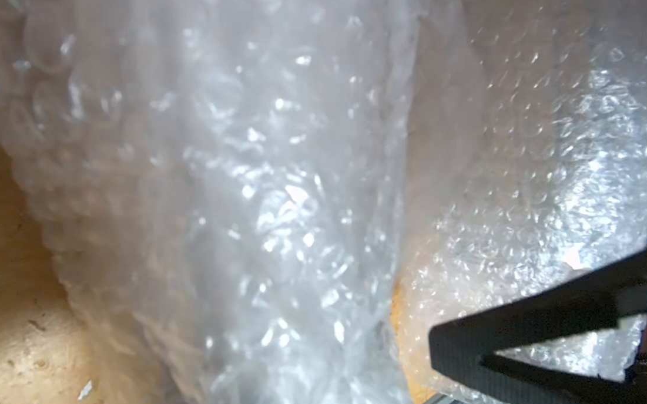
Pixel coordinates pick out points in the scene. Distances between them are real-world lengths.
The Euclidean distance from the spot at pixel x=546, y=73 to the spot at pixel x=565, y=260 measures 7.7 centimetres.
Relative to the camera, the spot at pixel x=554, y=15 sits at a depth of 18.6 centimetres.
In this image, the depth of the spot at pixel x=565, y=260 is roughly 20.3 centimetres.
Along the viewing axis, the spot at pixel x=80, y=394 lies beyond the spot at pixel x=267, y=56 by 7.2 centimetres.
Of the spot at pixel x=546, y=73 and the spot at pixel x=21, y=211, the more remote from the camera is the spot at pixel x=546, y=73.
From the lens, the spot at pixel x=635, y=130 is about 19.6 centimetres away.
